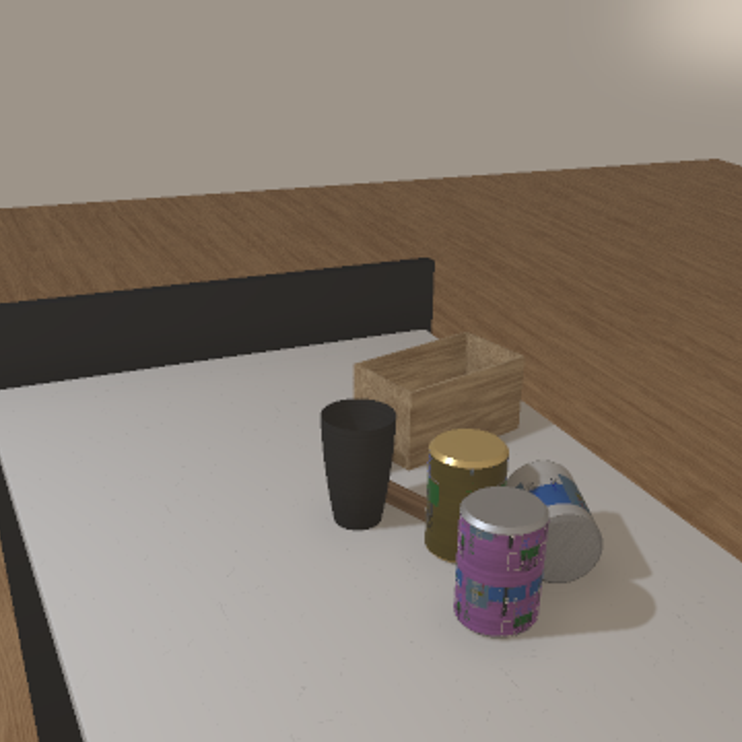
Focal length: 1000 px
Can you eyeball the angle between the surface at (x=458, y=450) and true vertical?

approximately 89 degrees

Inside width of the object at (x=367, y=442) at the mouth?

approximately 7cm

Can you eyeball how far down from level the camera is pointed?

approximately 23 degrees

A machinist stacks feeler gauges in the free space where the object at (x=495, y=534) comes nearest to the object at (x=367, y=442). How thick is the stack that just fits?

approximately 13cm

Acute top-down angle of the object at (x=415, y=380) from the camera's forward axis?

approximately 51 degrees

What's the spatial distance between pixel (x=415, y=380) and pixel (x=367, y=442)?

approximately 28cm

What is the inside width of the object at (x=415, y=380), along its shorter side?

approximately 9cm

